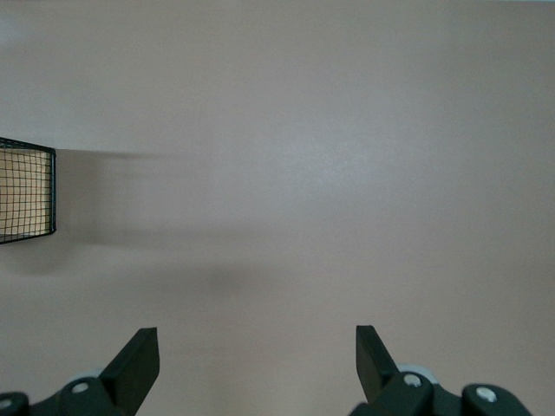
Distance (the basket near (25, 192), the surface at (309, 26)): 57.2 centimeters
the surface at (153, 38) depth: 60.6 centimeters
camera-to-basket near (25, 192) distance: 55.8 centimeters
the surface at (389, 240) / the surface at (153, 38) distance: 57.3 centimeters
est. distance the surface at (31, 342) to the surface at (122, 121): 45.7 centimeters
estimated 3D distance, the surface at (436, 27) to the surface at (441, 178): 27.8 centimeters
